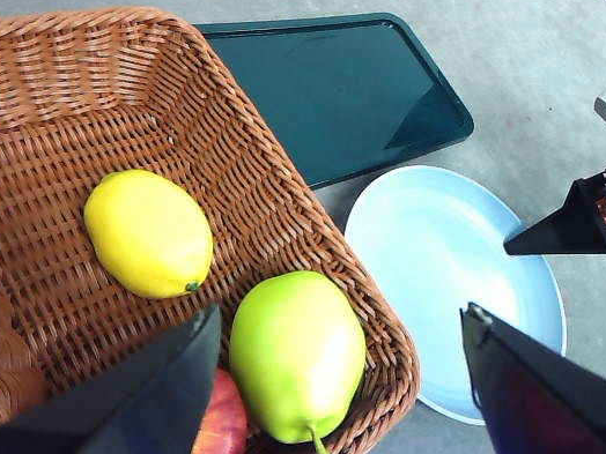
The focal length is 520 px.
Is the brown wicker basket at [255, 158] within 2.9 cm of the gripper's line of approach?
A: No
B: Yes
A
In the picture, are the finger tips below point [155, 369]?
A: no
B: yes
A
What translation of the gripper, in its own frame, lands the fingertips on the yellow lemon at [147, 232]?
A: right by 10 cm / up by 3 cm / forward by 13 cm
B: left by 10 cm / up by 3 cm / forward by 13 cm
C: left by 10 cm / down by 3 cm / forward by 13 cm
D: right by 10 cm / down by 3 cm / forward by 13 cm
C
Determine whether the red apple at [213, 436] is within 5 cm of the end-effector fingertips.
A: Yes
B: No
B
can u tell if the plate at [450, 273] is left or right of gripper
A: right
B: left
A
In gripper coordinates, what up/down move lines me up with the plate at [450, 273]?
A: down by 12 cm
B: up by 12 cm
A
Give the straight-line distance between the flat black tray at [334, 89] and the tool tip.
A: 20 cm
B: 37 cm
B
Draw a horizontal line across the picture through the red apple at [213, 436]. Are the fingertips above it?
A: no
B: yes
B
